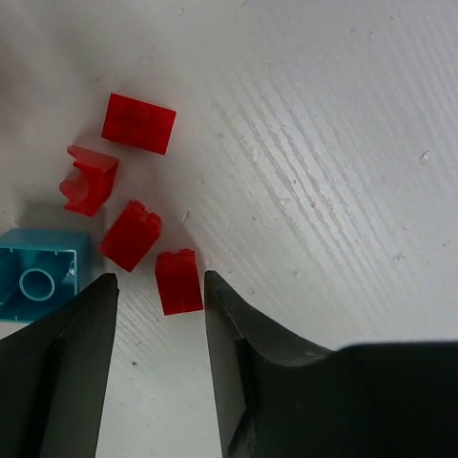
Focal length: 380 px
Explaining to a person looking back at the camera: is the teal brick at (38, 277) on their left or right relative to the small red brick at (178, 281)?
right
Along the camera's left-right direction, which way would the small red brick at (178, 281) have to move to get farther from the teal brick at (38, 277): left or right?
right
